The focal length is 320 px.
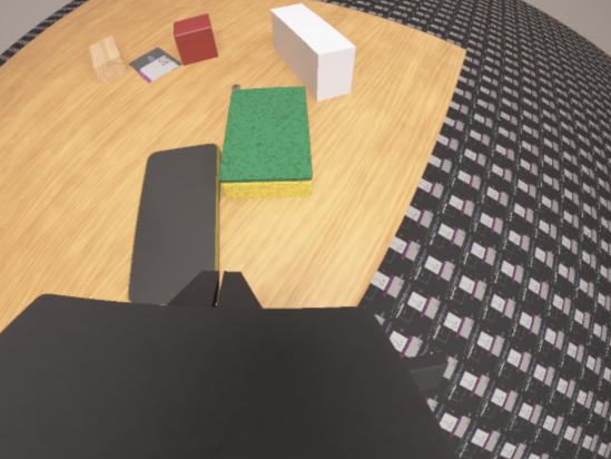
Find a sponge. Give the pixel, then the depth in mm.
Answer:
(267,144), 254 mm

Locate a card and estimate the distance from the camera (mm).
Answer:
(154,65), 362 mm

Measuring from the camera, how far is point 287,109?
273 mm

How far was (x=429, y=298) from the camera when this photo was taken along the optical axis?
100.5cm

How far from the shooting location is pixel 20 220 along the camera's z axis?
24.8 cm

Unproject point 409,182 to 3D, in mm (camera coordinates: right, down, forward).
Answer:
(95, -42, 277)

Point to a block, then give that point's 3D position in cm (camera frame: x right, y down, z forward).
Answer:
(313, 51), at (1.2, -17.1, 27.3)

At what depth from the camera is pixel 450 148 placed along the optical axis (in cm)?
130.3

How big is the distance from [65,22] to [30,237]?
0.671 metres

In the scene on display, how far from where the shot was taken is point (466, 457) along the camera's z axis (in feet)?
2.483

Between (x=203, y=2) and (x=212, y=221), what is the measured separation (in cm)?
48.5

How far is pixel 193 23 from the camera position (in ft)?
1.073

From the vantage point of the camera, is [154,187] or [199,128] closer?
[154,187]

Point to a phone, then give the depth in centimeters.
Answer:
(176,223), 24.3 centimeters

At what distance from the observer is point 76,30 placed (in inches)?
18.22

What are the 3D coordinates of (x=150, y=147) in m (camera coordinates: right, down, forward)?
(-0.159, -0.086, 0.291)

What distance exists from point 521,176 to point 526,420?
104.0 cm

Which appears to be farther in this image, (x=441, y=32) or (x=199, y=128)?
(x=441, y=32)

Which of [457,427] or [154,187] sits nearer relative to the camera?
[154,187]

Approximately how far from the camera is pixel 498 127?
4.565 ft

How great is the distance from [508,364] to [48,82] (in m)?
1.470
